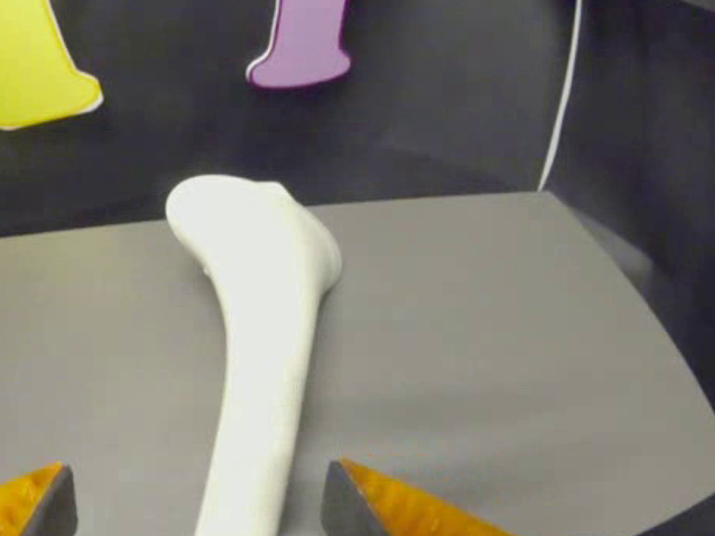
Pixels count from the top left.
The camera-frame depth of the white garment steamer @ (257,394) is 198 millimeters.
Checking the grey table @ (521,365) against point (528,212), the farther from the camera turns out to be point (528,212).
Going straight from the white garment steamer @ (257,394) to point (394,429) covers 77 millimeters.
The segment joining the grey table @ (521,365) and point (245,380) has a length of 158 millimeters.
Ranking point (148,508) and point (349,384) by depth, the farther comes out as point (349,384).
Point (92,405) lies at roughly 225 millimeters from the camera.
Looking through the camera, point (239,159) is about 628 millimeters away.
